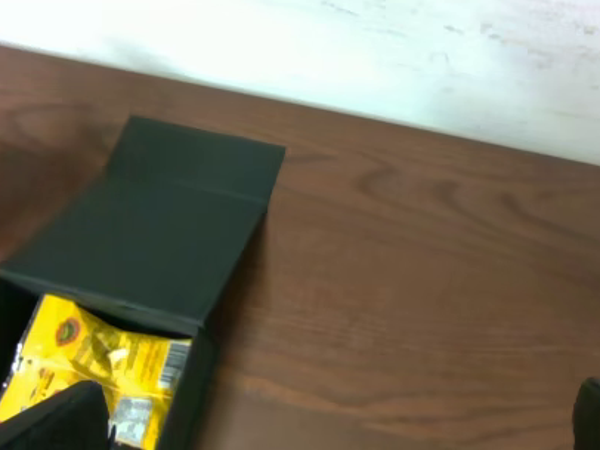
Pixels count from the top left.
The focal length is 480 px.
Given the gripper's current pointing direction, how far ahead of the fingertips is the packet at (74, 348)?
The forward offset of the packet at (74, 348) from the gripper's fingertips along the tool axis is 0.280 metres.
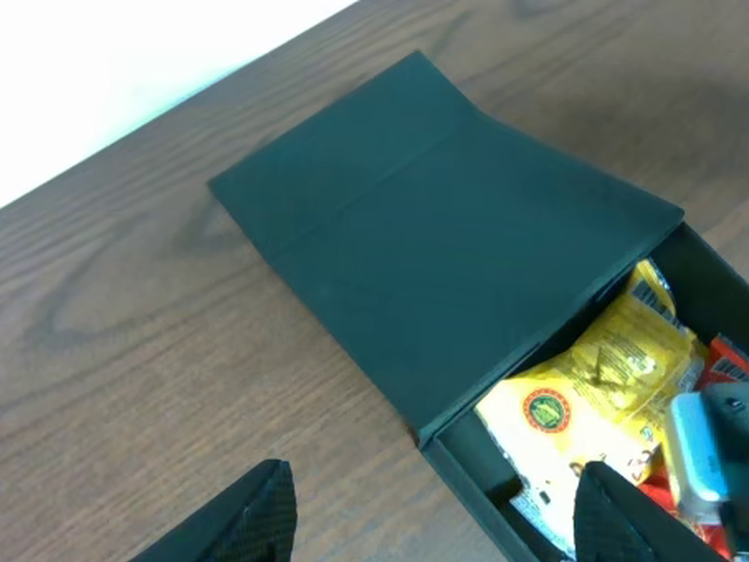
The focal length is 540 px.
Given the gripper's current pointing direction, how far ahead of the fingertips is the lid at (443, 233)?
The forward offset of the lid at (443, 233) from the gripper's fingertips along the tool axis is 0.258 metres.
